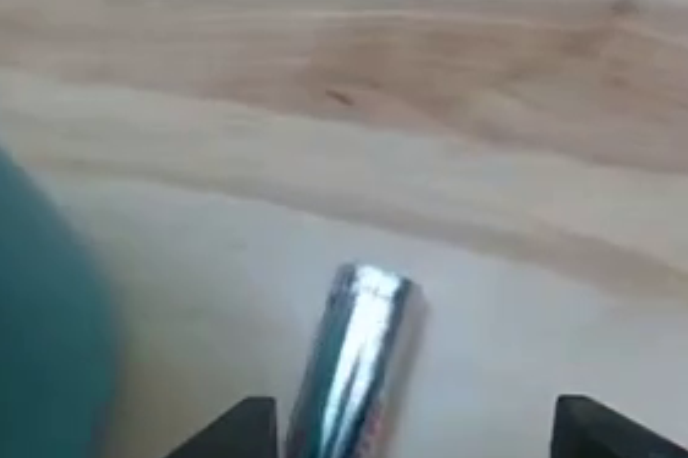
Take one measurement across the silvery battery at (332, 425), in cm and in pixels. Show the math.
Real span: about 1.5 cm
Opposite edges: (291, 413), (383, 441)
Apparent span = sqrt((383 - 291)^2 + (441 - 413)^2) = 96 px
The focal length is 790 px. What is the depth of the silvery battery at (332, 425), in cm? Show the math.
Depth = focal length * real span / apparent span = 790 * 1.5 / 96 = 12.3 cm
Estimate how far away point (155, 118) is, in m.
0.147
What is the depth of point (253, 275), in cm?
13.7
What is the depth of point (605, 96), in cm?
13.2
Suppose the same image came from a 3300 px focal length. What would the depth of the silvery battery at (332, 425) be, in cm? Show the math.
Depth = focal length * real span / apparent span = 3300 * 1.5 / 96 = 51.6 cm
